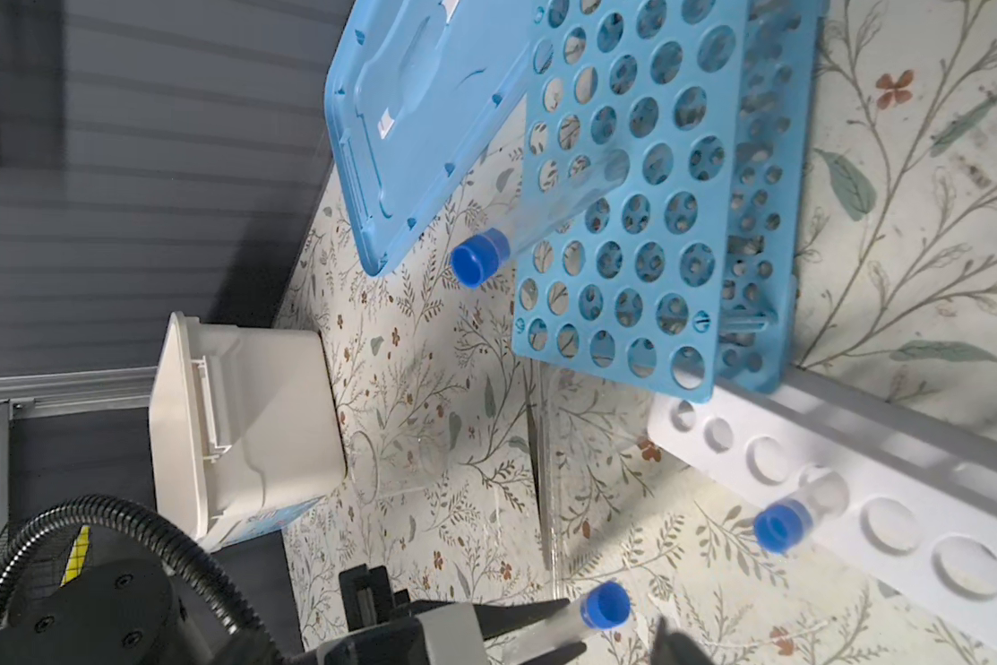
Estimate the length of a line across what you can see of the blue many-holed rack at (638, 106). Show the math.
True size ≈ 13.5 cm
Endpoints: (528, 95), (807, 124)
Size in pixels = √((807 - 528)² + (124 - 95)²) = 281 px
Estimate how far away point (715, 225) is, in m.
0.24
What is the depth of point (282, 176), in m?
0.77
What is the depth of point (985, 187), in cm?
21.4
